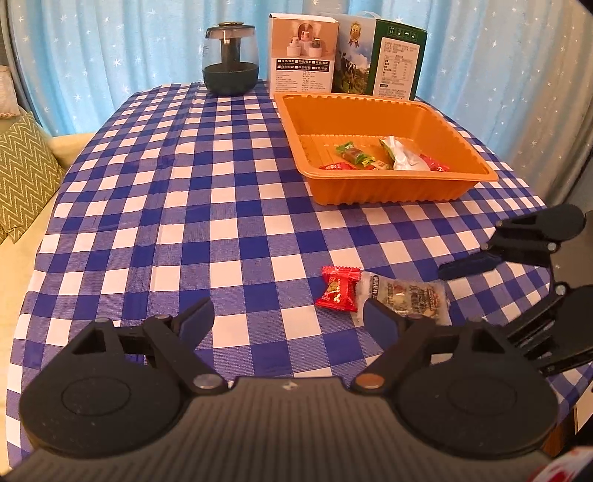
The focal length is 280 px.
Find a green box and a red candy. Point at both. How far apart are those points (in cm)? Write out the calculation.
Green box: pixel (381, 60), depth ≈ 42.9 cm
Red candy: pixel (337, 289), depth ≈ 22.1 cm
Gap in the image plane ≈ 39.8 cm
Depth gap = 42.9 - 22.1 = 20.8 cm
Distance = √(gap in the image plane² + depth gap²) = √(39.8² + 20.8²) = 44.9 cm
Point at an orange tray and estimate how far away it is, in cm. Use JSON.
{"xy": [388, 191], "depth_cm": 29.6}
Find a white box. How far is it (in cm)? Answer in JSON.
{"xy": [303, 57], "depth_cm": 48.1}
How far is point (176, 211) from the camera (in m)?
0.291
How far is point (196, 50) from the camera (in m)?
0.708
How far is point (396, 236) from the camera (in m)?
0.285
